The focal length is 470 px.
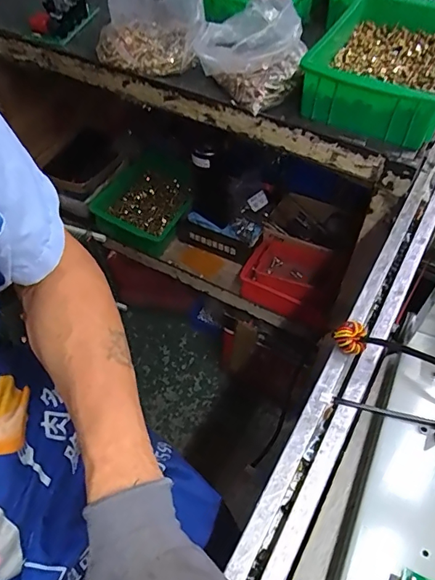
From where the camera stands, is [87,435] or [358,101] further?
[358,101]

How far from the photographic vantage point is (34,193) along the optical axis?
14.94 inches

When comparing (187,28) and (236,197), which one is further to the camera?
(236,197)

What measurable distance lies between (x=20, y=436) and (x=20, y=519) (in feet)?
0.225

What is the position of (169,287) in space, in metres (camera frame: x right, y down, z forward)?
(-0.133, -0.007, 1.297)

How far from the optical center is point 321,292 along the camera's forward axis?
33.93 inches

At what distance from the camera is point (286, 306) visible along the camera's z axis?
87.6cm

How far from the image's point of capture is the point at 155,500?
1.067ft

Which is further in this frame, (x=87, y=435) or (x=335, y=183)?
(x=335, y=183)

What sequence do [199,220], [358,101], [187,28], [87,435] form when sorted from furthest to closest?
[199,220], [187,28], [358,101], [87,435]

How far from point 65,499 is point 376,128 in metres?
0.544

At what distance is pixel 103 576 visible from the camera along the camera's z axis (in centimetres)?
29.4

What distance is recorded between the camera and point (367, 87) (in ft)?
1.779

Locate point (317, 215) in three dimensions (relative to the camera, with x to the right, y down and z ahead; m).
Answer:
(0.214, -0.159, 1.010)

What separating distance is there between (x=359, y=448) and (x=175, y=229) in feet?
2.334

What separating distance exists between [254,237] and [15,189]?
0.664 meters

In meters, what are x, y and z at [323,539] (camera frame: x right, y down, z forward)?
(0.077, 0.181, 0.334)

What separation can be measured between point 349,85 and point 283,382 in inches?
26.27

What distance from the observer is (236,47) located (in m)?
0.617

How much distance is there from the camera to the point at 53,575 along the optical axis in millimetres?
353

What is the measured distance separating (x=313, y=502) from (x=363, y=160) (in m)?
0.413

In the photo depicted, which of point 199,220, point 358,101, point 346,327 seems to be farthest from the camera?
point 199,220

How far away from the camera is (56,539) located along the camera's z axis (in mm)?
374
